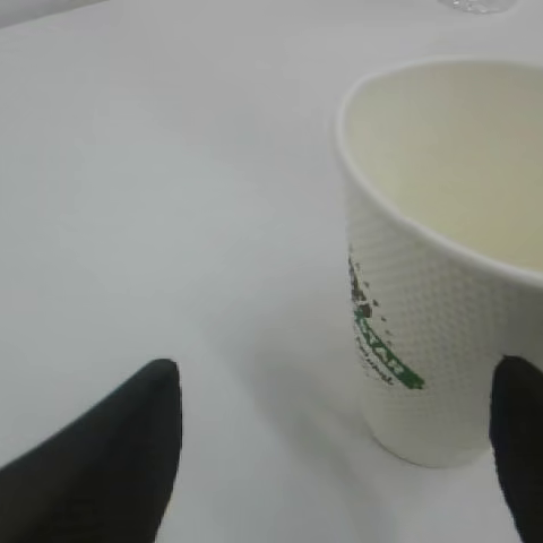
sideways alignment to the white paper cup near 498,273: Right: 0.030 m.
